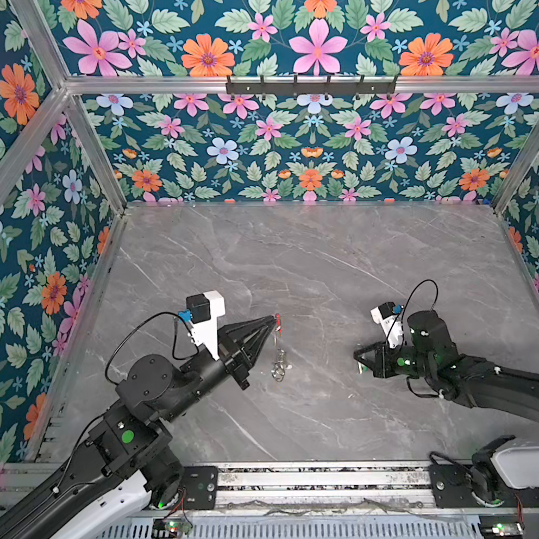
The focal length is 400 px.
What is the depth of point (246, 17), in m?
0.843
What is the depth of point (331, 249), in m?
1.125
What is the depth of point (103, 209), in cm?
120.0
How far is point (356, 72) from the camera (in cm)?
94.9
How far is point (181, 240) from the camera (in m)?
1.149
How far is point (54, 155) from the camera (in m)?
0.950
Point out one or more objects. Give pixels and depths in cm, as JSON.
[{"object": "aluminium base rail", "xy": [259, 505], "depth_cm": 73.7}]
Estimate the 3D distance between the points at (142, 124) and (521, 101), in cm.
97.5
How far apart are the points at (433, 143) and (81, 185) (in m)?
0.971
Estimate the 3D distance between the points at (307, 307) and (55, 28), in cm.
84.9
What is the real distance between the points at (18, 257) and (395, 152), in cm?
96.1
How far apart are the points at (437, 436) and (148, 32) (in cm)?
105.5
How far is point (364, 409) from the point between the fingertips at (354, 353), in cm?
11.6
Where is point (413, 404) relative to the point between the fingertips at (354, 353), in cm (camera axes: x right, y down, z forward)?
12.5, 10.4, -1.9
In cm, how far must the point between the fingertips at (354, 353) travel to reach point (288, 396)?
17.2
